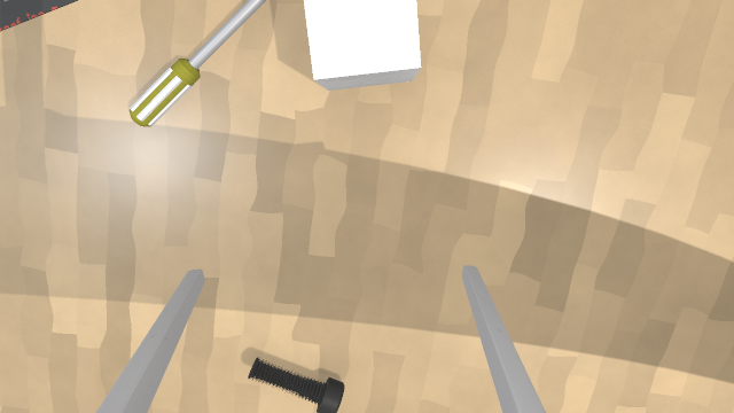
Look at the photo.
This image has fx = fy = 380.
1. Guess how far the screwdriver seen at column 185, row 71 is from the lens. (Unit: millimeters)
230 mm
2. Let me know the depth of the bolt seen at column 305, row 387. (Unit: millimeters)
270 mm
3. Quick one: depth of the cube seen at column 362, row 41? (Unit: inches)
7 in
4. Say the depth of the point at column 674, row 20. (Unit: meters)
0.23 m
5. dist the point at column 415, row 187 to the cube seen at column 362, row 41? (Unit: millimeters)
103 mm
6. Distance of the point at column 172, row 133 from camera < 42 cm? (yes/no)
Yes
